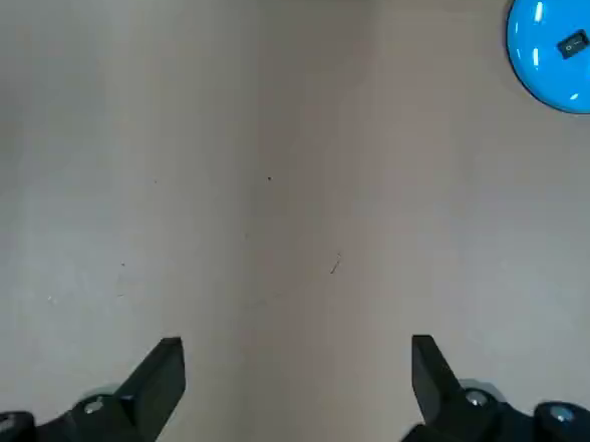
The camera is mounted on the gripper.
| the blue lamp located at (580, 36) side relative to gripper (left/right) | right |
| the blue lamp located at (580, 36) vertical displacement from gripper boresight, wrist camera | 17 cm up |
| forward distance from fingertips along the gripper's axis to the blue lamp located at (580, 36) | 17 cm |
